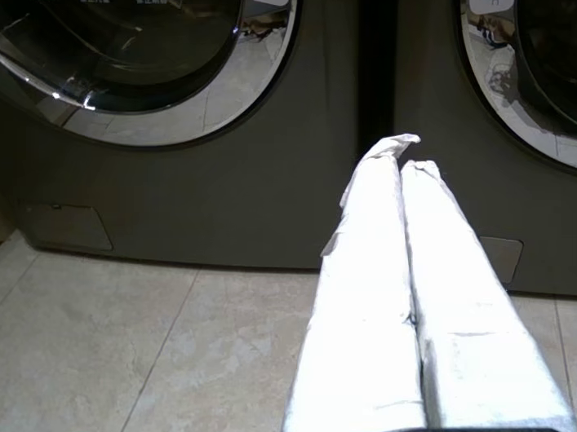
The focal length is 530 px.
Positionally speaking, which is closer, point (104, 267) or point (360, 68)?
point (360, 68)

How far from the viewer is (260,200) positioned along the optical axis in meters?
0.91

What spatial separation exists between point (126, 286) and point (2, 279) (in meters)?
0.25

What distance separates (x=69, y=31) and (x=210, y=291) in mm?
498

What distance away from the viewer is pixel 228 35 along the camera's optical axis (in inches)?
28.29

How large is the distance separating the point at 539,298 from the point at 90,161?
2.678 feet

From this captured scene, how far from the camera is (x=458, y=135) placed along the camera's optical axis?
2.426 ft

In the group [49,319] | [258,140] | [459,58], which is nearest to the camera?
[459,58]

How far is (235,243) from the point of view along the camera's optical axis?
3.241 ft

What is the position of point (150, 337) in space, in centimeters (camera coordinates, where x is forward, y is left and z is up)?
(95.9, 23.6, -21.0)

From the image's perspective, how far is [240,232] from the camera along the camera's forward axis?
0.97 metres

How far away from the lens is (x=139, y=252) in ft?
3.44

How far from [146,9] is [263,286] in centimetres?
52.3

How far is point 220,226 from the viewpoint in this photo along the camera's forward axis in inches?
37.91

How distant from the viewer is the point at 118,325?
0.99 metres

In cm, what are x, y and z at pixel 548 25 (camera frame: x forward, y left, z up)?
(61.0, -31.7, 23.3)

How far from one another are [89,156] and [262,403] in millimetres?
484

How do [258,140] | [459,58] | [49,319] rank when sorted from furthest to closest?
1. [49,319]
2. [258,140]
3. [459,58]

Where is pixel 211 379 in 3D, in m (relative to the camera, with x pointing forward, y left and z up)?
(0.887, 0.122, -0.264)

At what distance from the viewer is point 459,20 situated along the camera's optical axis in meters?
0.63

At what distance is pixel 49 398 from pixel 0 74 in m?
0.50

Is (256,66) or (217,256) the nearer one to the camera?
(256,66)
